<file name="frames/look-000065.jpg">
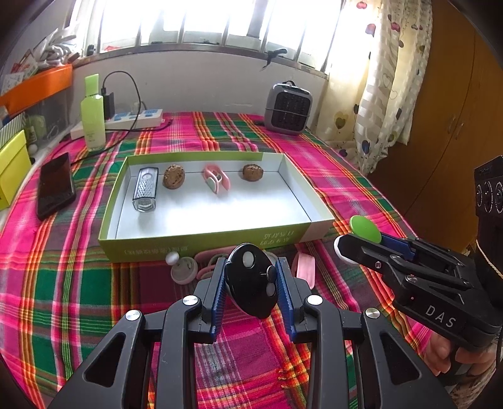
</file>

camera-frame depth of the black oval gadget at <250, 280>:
4 inches
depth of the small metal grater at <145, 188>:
8 inches
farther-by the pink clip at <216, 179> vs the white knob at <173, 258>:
4 inches
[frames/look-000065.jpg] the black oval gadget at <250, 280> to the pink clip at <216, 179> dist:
6 inches
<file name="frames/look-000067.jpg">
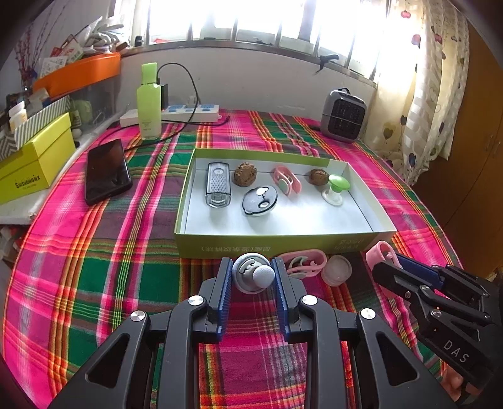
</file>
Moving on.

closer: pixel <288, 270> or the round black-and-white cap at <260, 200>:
pixel <288, 270>
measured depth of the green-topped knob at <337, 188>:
9 inches
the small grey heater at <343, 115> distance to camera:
16 inches
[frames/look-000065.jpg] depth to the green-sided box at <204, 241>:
6 inches
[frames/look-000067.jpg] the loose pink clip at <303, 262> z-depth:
7 inches
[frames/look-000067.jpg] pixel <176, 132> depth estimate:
14 inches
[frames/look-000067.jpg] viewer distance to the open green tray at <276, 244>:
6 inches
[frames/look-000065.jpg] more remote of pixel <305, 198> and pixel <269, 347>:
pixel <305, 198>
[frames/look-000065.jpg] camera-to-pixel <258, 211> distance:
9 inches
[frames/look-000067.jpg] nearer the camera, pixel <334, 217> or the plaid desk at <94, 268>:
the plaid desk at <94, 268>
